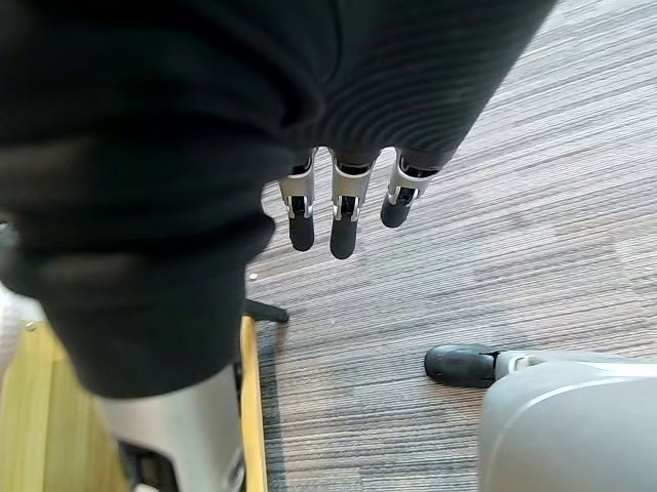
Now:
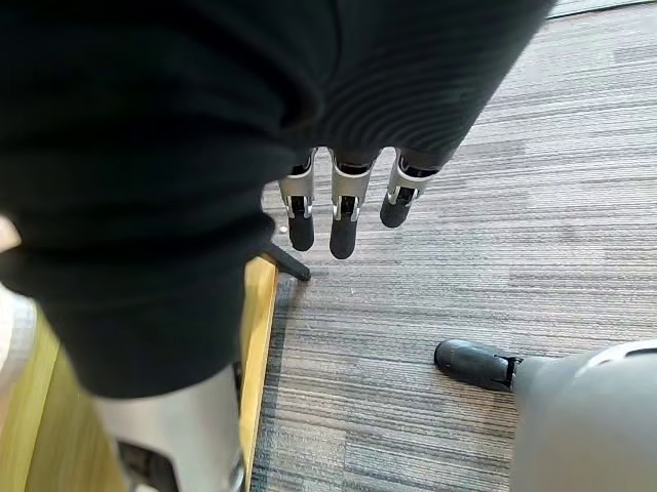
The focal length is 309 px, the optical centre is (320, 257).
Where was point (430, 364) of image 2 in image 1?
[423, 376]
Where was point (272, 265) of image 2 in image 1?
[247, 318]
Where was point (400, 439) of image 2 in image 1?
[413, 460]
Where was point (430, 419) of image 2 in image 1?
[437, 432]
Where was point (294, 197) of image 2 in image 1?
on the gripper
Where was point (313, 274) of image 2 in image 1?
[291, 313]
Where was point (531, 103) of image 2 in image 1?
hidden
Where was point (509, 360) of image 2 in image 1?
[494, 355]
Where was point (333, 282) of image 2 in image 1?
[312, 317]
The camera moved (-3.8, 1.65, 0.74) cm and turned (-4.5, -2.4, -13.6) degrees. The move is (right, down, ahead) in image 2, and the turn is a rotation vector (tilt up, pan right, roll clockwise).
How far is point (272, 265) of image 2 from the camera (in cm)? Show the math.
In image 1: (247, 318)
Lens distortion: small
Corrected for the turn = (247, 318) rotated by (4.5, 2.4, 13.6) degrees = (252, 276)
Shift in x = 252 - 272 = -20 px
Pixels from centre = 252 - 320 = -68 px
Depth = (focal length * move right - pixels from centre * move ahead) / shift = (309 * (-3.8) - (-68) * 0.74) / (-20) = (-1174.2 - (-50.32)) / (-20) = -1123.88 / (-20) = 56.2 cm
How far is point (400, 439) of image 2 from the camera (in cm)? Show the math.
In image 1: (413, 460)
Lens distortion: small
Corrected for the turn = (413, 460) rotated by (4.5, 2.4, 13.6) degrees = (376, 446)
Shift in x = 376 - 400 = -24 px
Pixels from centre = 376 - 320 = 56 px
Depth = (focal length * move right - pixels from centre * move ahead) / shift = (309 * (-3.8) - 56 * 0.74) / (-24) = (-1174.2 - 41.44) / (-24) = -1215.64 / (-24) = 50.7 cm
